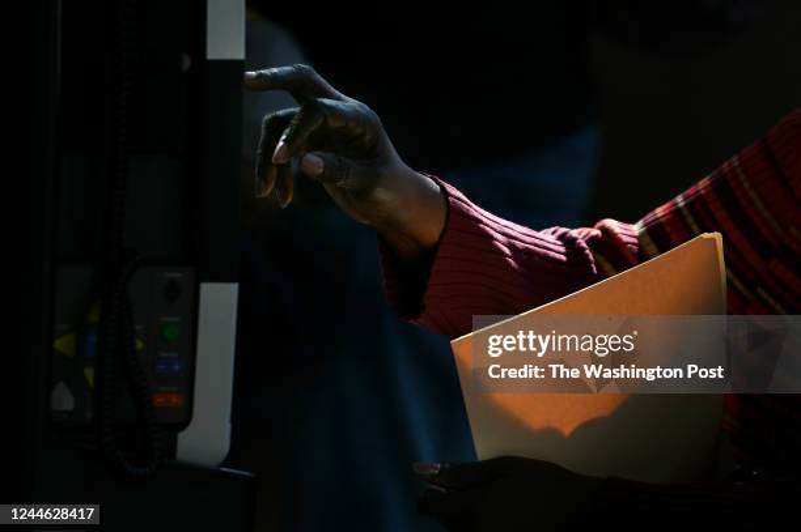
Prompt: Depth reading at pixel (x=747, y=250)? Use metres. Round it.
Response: 2.0

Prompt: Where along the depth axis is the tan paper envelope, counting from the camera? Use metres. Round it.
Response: 1.6

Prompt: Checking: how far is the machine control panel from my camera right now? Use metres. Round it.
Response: 1.4

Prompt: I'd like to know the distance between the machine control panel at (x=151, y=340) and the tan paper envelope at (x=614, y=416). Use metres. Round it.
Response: 0.4

